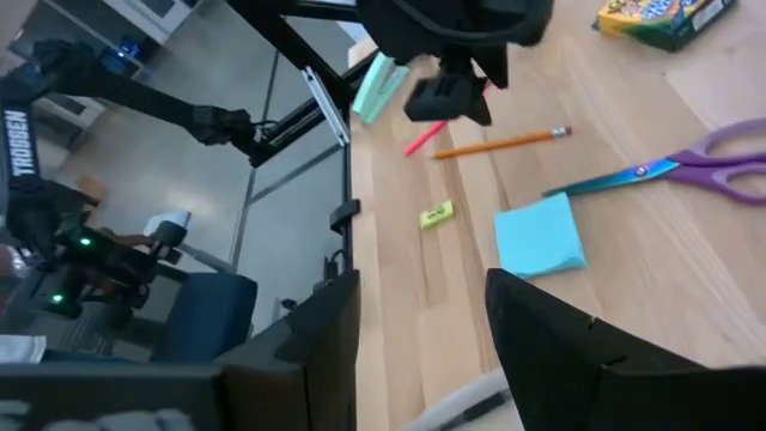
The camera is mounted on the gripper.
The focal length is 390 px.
If the picture stays fixed, which way must the frame move to put the purple-handled scissors in the centre, right or left? Answer: Right
If only the right half of the picture were blacked out, would the purple-handled scissors be mostly blacked out too? Answer: Yes
